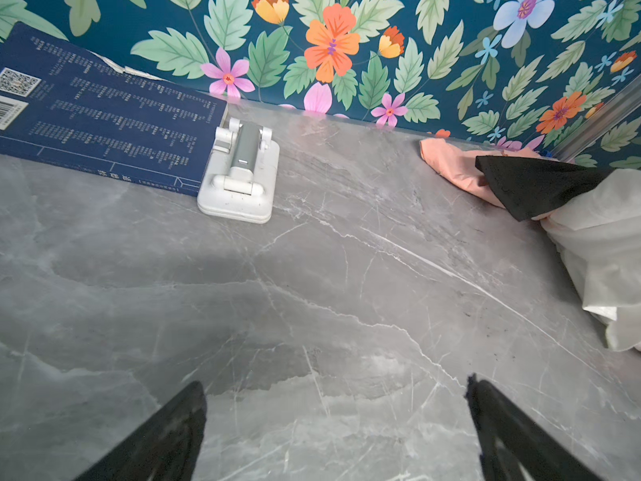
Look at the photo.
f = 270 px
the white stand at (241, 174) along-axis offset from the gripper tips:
19.2 cm
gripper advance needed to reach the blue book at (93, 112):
21.5 cm
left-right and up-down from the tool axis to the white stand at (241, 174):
9.0 cm left, then 2.9 cm up
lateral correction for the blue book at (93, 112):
left
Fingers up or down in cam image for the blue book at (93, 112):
up
